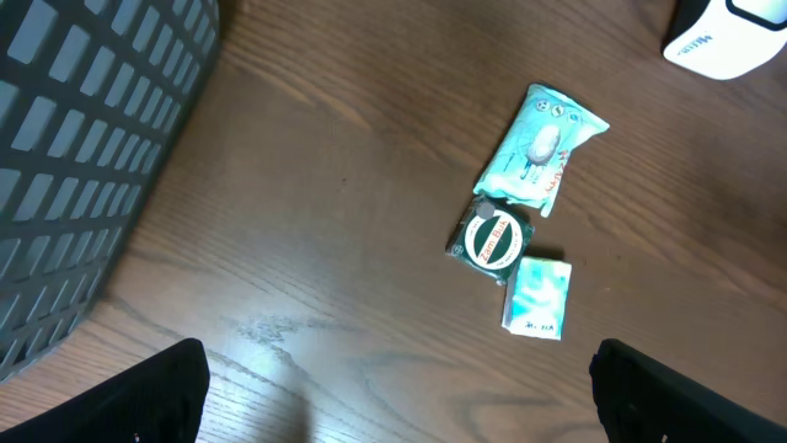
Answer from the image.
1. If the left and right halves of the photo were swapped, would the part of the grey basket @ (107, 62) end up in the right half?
yes
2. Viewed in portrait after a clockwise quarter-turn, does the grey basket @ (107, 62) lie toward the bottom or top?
top
